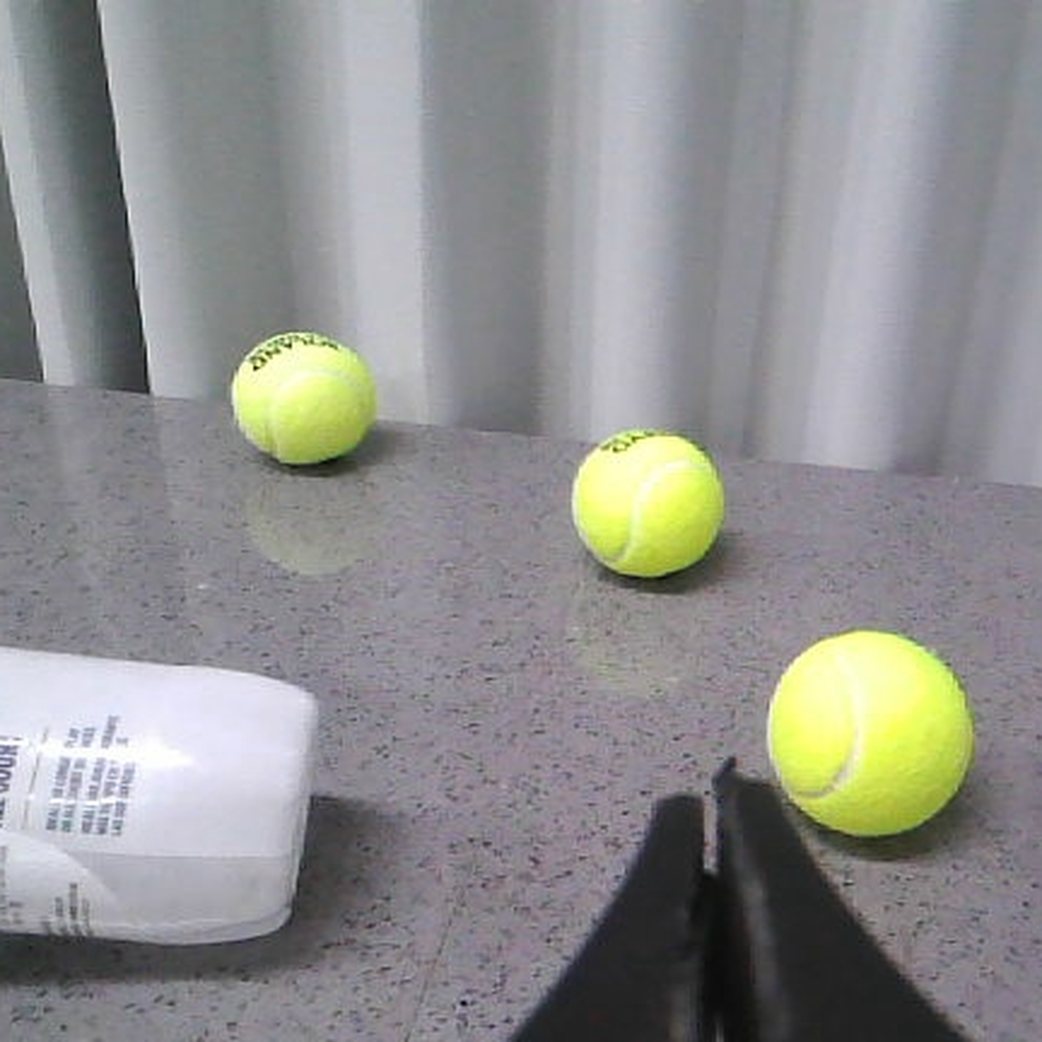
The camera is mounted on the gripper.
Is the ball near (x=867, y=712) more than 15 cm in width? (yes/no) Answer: no
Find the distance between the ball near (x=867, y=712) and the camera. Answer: 370 mm
